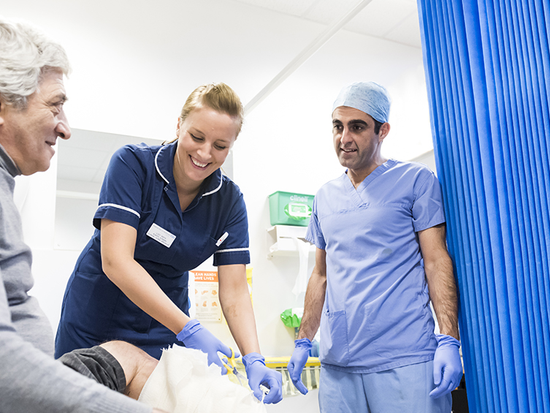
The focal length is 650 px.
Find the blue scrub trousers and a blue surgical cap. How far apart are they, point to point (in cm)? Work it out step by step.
Blue scrub trousers: pixel (388, 411), depth ≈ 202.6 cm
Blue surgical cap: pixel (365, 99), depth ≈ 234.8 cm
Offset across the image ≈ 104.6 cm
Depth offset = 234.8 − 202.6 = 32.2 cm
Straight-line distance = √(offset across the image² + depth offset²) = √(104.6² + 32.2²) = 109.4 cm
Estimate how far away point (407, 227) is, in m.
2.197
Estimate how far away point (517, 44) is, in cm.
187.1
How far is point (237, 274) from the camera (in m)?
2.242
